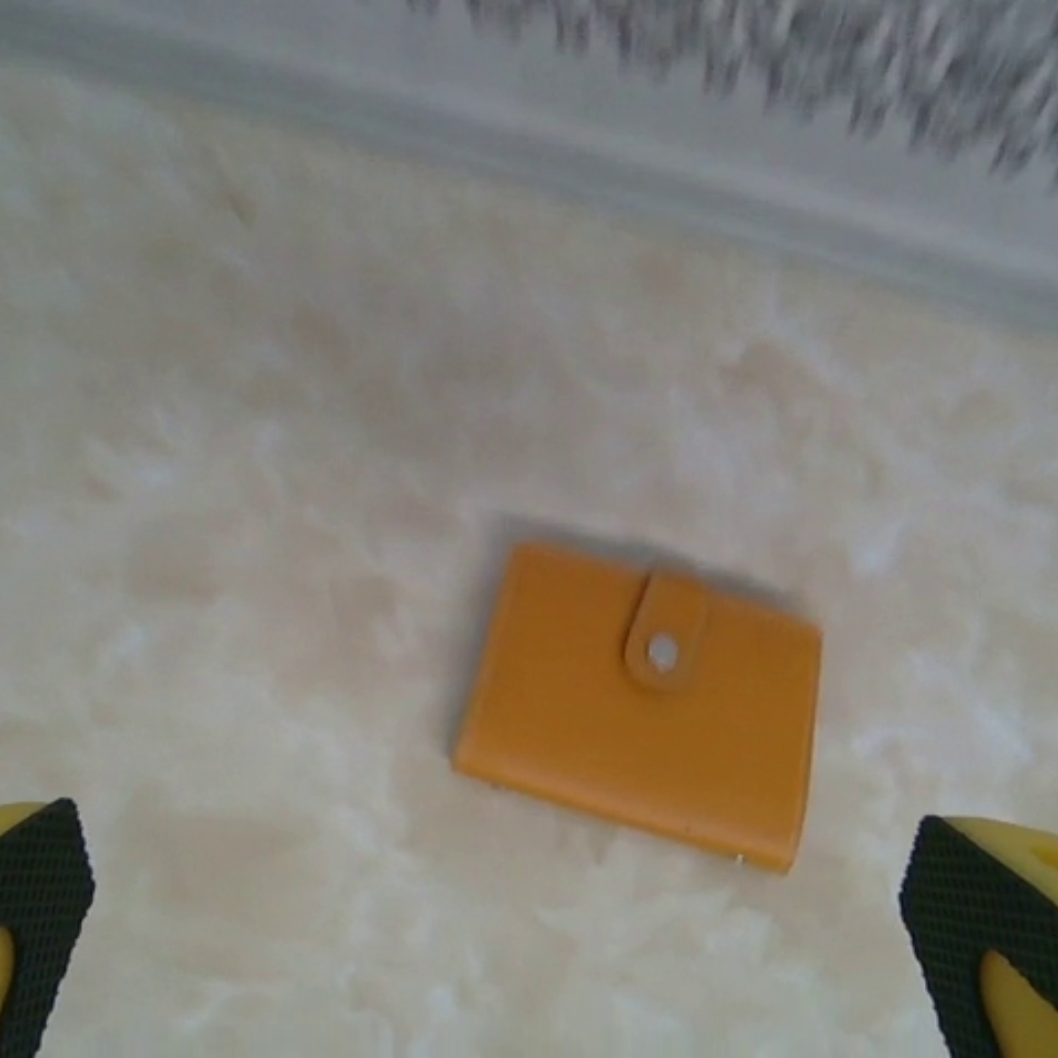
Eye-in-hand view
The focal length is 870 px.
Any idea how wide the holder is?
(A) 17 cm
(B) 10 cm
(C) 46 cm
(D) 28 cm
(B)
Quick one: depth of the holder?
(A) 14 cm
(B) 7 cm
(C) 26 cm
(C)
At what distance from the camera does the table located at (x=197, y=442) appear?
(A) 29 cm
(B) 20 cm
(A)
